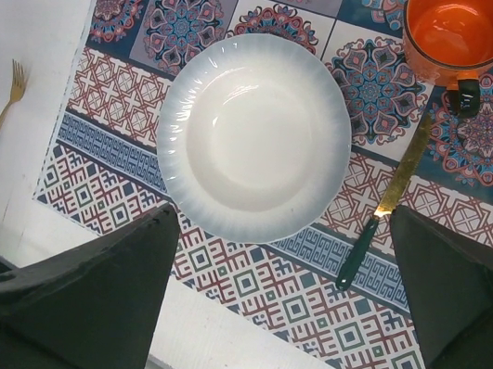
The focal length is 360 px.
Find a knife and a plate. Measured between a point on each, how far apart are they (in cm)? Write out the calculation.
Knife: pixel (413, 153), depth: about 35.2 cm
Plate: pixel (254, 130), depth: about 38.7 cm
Gap in the image plane: about 16.0 cm
Depth gap = 38.7 - 35.2 = 3.5 cm
Straight-line distance = sqrt(gap in the image plane^2 + depth gap^2) = sqrt(16.0^2 + 3.5^2) = 16.4 cm
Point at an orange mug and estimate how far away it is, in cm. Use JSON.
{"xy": [469, 4], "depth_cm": 32.5}
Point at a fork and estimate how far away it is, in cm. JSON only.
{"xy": [19, 83], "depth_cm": 49.4}
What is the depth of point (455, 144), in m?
0.342
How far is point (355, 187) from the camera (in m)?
0.369
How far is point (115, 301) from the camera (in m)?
0.094
